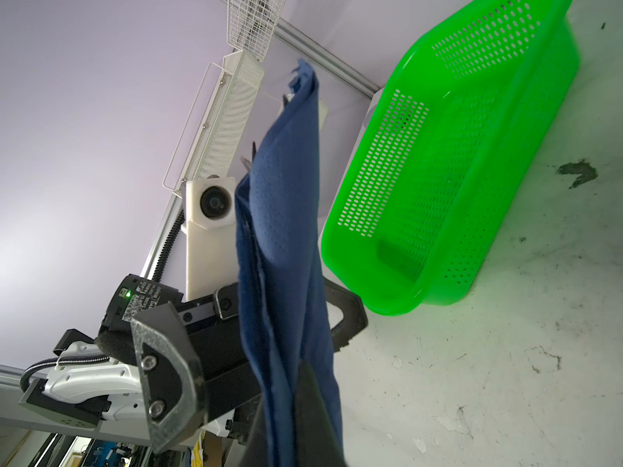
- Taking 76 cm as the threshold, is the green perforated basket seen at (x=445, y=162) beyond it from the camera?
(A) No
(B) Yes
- A
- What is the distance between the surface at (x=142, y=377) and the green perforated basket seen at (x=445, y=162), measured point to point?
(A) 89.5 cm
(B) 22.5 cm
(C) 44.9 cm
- C
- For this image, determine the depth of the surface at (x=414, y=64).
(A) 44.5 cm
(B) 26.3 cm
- A
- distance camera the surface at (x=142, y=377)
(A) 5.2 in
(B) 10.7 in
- A
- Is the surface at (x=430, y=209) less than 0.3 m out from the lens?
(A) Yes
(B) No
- B
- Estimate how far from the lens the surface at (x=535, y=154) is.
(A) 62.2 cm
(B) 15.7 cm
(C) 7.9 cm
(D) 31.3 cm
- D
